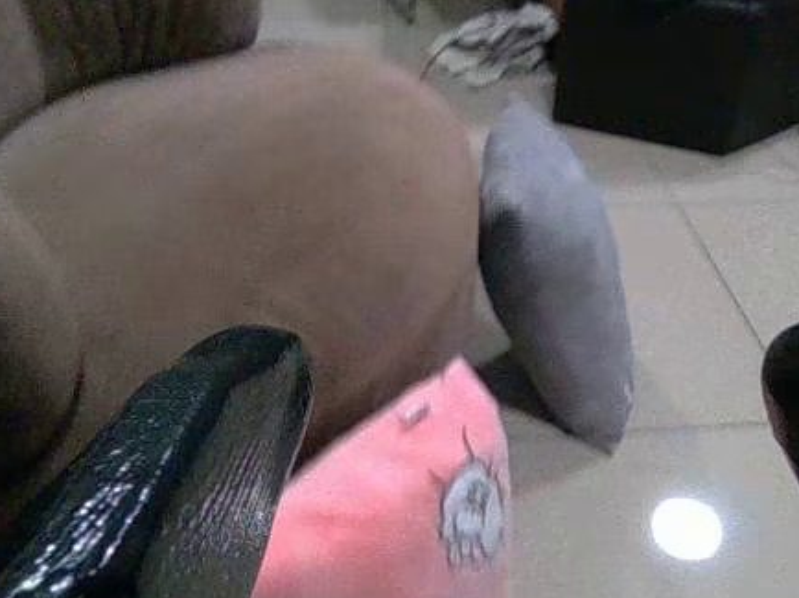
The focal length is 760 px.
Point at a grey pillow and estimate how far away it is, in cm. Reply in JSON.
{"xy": [545, 238], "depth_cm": 77.4}
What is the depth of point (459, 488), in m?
0.527
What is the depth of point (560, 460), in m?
0.934
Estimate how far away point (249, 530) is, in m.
0.082
